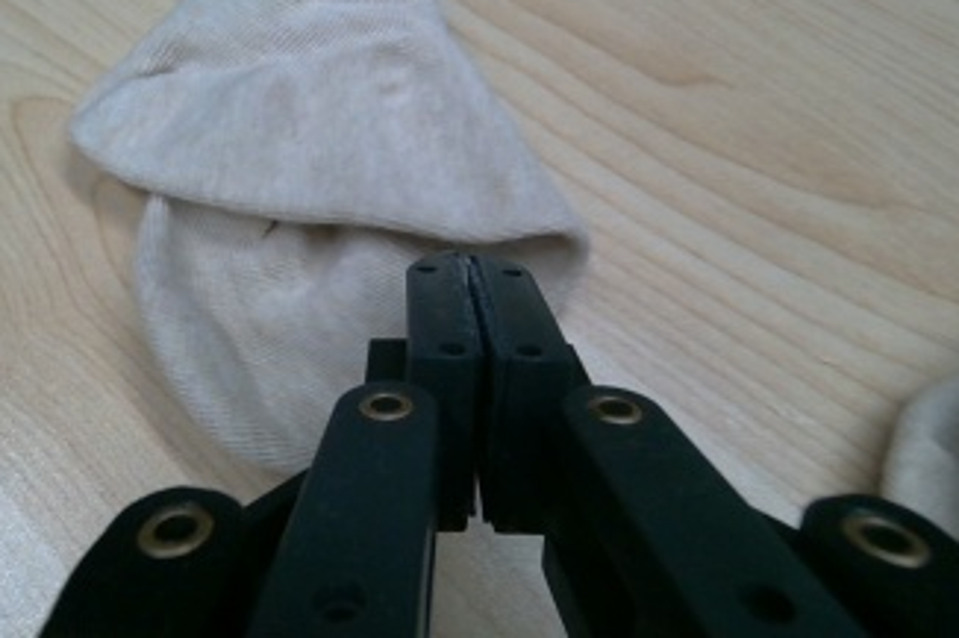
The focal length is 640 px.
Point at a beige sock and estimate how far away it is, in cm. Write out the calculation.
Pixel: (301, 116)
Edges: (138, 287), (493, 95)
Span in pixels = sqrt((493 - 138)^2 + (287 - 95)^2) = 404 px
Actual span ≈ 7.7 cm
Distance = focal length * actual span / span in pixels = 640 * 7.7 / 404 = 12.2 cm
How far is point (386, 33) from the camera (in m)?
0.134
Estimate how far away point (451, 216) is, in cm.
10.7
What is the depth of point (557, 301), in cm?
12.2
